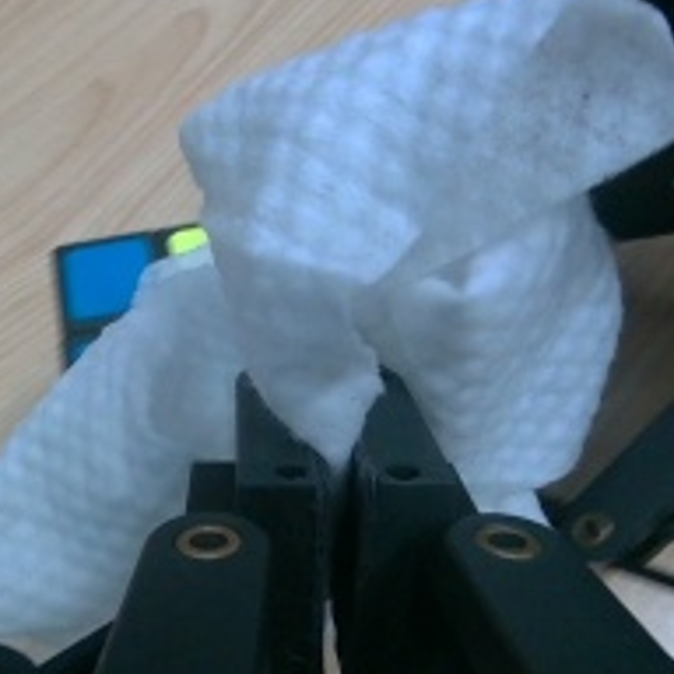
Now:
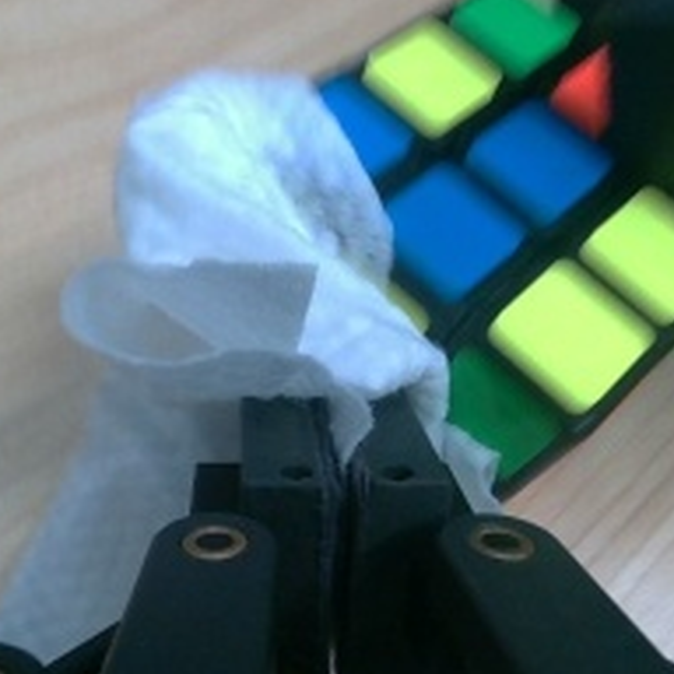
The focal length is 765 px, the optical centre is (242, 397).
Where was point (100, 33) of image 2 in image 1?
[1, 201]
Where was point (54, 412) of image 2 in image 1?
hidden
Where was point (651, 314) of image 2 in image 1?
moved
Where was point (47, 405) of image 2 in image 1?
hidden
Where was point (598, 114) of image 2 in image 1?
moved
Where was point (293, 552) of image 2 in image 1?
on the gripper
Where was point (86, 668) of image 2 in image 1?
on the gripper
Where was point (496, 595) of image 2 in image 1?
on the gripper
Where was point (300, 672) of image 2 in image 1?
on the gripper
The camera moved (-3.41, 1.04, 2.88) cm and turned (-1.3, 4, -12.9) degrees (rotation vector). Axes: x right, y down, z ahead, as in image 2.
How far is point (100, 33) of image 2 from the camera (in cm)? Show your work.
Same point in image 1: (1, 201)
Lens distortion: small
Corrected for the turn = (1, 201) rotated by (1.3, -4, 12.9) degrees = (-7, 121)
Disparity in x = -7 − 100 = -107 px
Pixels from centre = -7 − 242 = -249 px
Depth = (focal length × move right − pixels from centre × move ahead) ÷ disparity = (765 × (-3.41) − (-249) × 2.88) ÷ (-107) = (-2608.65 − (-717.12)) ÷ (-107) = -1891.53 ÷ (-107) = 17.7 cm
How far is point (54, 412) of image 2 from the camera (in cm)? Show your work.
Same point in image 1: hidden, so can't triangulate
Depth by eye ≈ 13.6 cm
